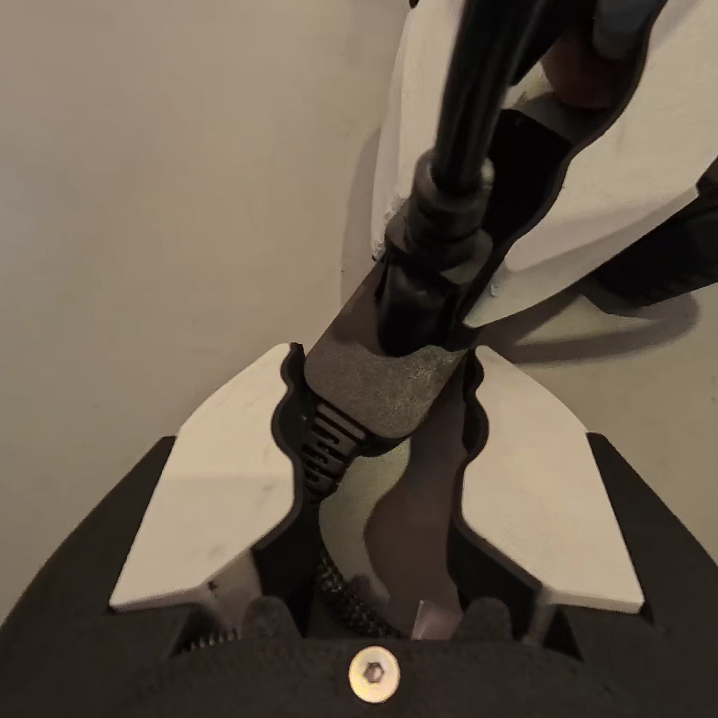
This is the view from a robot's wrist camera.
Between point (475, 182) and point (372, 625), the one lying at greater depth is point (372, 625).
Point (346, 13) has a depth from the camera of 0.188 m.
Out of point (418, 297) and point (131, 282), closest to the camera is point (418, 297).
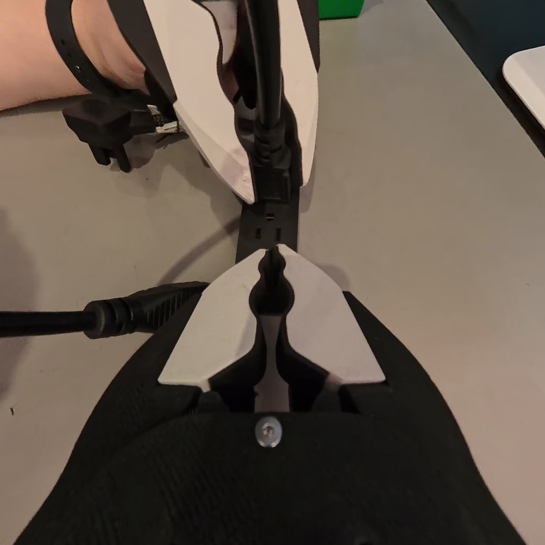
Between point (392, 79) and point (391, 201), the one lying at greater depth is point (392, 79).
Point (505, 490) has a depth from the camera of 0.124 m.
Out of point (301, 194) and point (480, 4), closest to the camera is point (301, 194).
